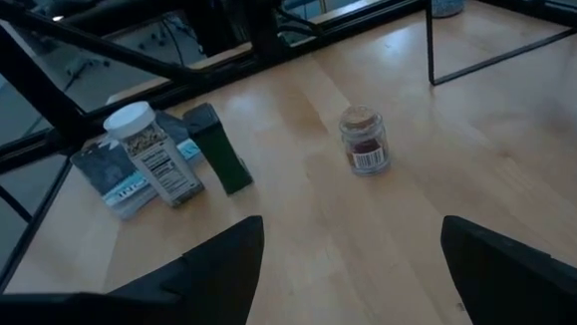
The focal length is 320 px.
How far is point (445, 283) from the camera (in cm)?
21.9
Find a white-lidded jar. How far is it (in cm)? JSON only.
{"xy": [149, 151], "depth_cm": 31.3}
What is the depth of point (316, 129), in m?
0.397
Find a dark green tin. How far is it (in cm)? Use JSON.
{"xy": [221, 145], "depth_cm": 31.1}
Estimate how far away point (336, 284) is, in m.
0.240
